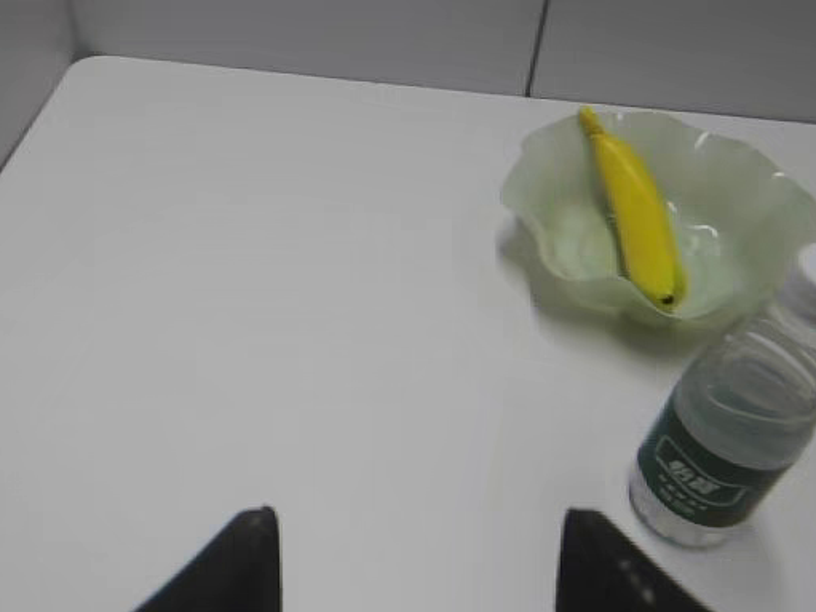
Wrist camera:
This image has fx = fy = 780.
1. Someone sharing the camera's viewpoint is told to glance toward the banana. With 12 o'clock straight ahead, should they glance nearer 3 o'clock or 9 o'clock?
3 o'clock
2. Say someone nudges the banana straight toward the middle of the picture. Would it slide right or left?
left
